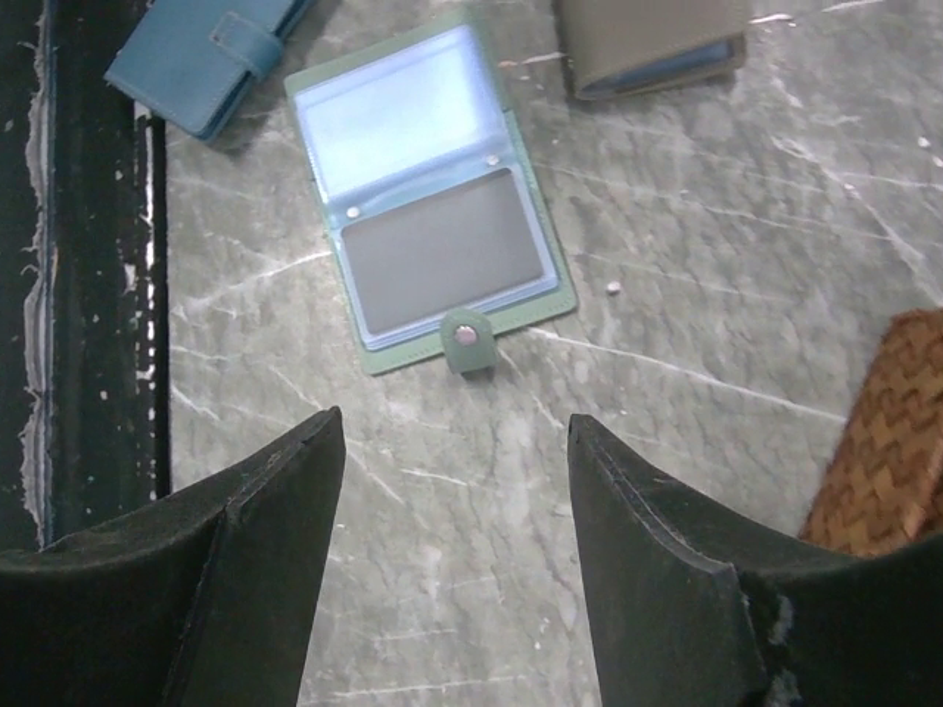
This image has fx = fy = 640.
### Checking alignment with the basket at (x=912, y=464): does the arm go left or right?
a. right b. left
a

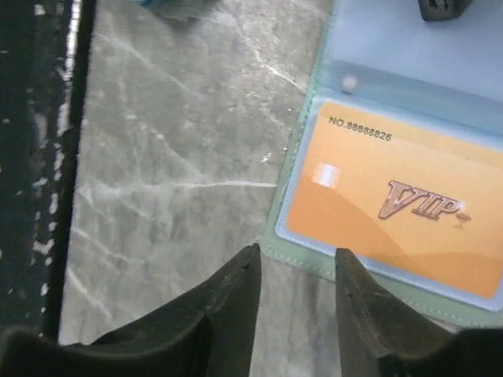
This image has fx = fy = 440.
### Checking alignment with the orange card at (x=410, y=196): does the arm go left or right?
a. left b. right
b

